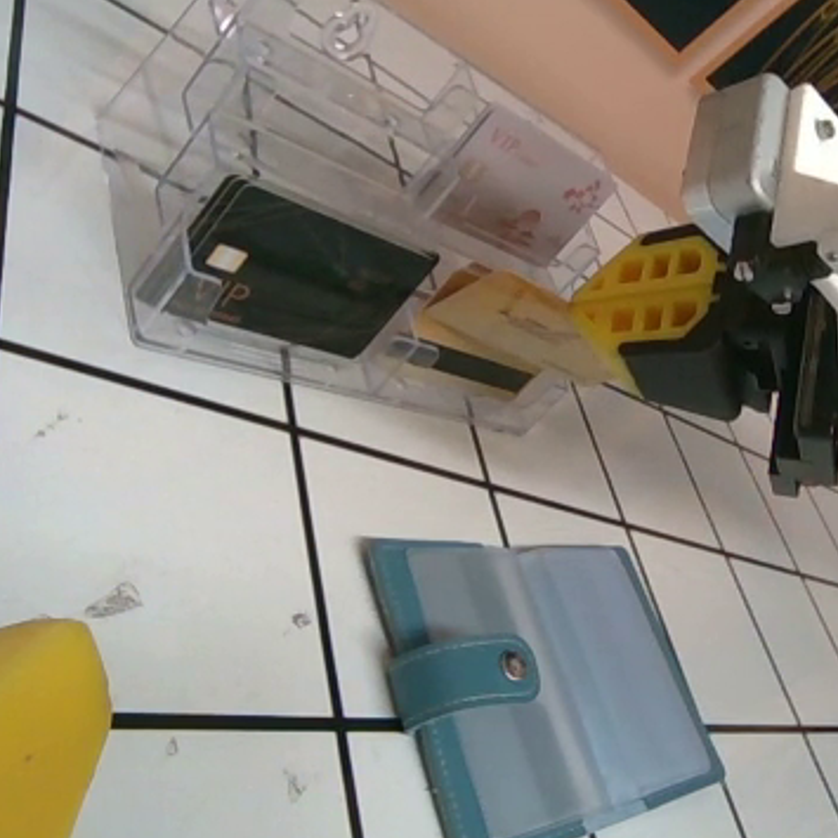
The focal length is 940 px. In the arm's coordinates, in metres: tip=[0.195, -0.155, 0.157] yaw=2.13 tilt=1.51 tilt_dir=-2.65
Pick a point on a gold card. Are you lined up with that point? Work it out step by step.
Gold card: at (503, 326)
Going straight down, the gripper lands: below the picture
Error right in the picture ≈ 0.068 m
Error up in the picture ≈ 0.245 m
Picture right, in the arm's axes = (cos(yaw), sin(yaw)) = (cos(2.13), sin(2.13)) = (-0.531, 0.848)
Picture up, in the arm's axes = (-sin(yaw), cos(yaw)) = (-0.848, -0.531)
Move = error right × picture right + error up × picture up = 0.068 × (-0.531, 0.848) + 0.245 × (-0.848, -0.531) = (-0.244, -0.072) m
Target = tip + move = (0.195, -0.155) + (-0.244, -0.072) = (-0.049, -0.227) m
Length of the move = √((-0.244)² + (-0.072)²) = 0.254 m
Lined up (within 0.02 m)? 0.254 ≥ 0.02, so no
